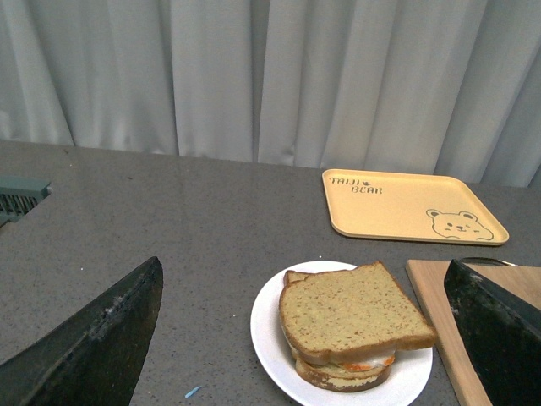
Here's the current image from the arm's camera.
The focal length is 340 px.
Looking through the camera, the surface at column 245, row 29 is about 62.5 cm away.
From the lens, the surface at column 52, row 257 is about 48.4 cm away.
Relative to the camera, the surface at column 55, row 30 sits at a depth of 66.3 cm.
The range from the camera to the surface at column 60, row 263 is 47.4 cm.
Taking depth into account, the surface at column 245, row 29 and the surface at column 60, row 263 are 50.6 cm apart.
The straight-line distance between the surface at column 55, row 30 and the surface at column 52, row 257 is 47.3 cm.
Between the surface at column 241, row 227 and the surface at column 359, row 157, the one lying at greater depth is the surface at column 359, row 157.
